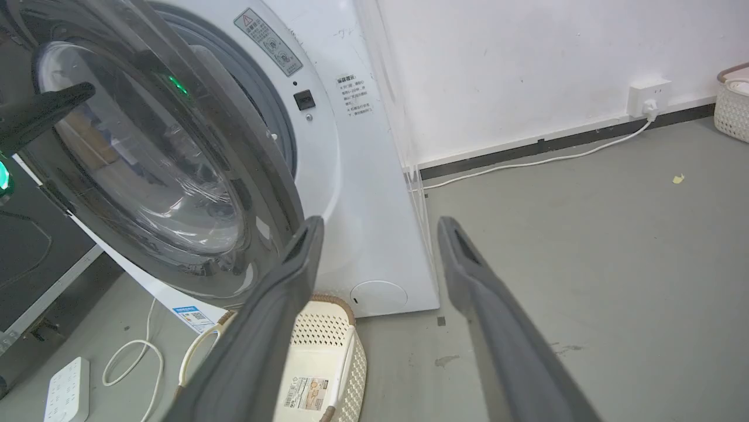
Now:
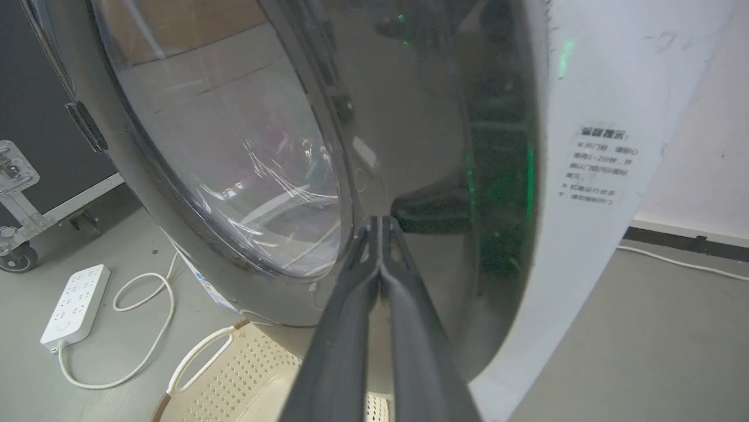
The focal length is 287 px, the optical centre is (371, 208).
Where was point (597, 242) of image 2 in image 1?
[380, 133]
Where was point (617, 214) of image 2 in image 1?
[375, 114]
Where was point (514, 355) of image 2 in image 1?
[399, 232]
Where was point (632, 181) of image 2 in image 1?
[371, 95]
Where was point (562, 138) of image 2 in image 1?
[333, 88]
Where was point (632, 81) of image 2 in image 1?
[341, 53]
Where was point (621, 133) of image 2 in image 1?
[352, 76]
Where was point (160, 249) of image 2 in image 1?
[130, 325]
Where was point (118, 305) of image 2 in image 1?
[108, 380]
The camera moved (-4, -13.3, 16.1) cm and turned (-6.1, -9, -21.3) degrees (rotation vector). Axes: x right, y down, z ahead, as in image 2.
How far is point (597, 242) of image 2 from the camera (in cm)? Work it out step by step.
In image 1: (380, 133)
Lens distortion: small
Corrected for the turn = (380, 133) rotated by (6.1, 9, 21.3) degrees = (460, 115)
Parallax in x = 460 − 597 = -137 px
Pixels from centre = 460 − 371 = 89 px
Depth = (focal length × move right − pixels from centre × move ahead) / parallax = (287 × (-4) − 89 × 16.1) / (-137) = (-1148 − 1432.9) / (-137) = -2580.9 / (-137) = 18.8 cm
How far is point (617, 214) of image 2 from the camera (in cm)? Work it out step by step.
In image 1: (375, 114)
Lens distortion: too large to triangulate
Depth ≈ 16.6 cm
